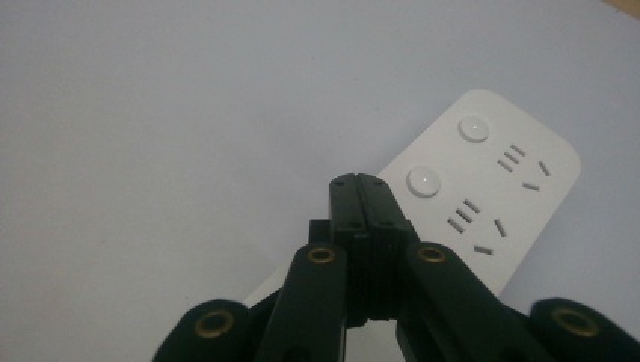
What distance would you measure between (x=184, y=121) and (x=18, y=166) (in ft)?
0.268

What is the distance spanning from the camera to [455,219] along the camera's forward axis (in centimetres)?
13.5

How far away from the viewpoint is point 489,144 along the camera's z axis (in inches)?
6.07

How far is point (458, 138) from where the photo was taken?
15.4cm

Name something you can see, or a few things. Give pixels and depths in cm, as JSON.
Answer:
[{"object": "power strip", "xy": [482, 187], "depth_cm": 14.2}]

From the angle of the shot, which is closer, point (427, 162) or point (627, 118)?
point (427, 162)

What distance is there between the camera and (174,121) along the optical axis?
0.182m

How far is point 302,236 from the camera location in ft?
0.518

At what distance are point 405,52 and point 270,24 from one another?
0.094m

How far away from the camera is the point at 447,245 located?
129 millimetres

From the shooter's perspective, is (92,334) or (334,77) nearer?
(92,334)

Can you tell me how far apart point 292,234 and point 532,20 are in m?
0.251

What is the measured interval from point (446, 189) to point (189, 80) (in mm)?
157

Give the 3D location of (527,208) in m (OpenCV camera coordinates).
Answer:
(0.089, 0.012, 0.139)

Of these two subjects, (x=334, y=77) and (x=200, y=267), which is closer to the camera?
(x=200, y=267)

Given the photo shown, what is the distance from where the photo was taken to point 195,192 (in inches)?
6.46

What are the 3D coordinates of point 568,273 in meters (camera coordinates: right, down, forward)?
(0.124, 0.046, 0.162)

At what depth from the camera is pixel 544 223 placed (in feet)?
0.449
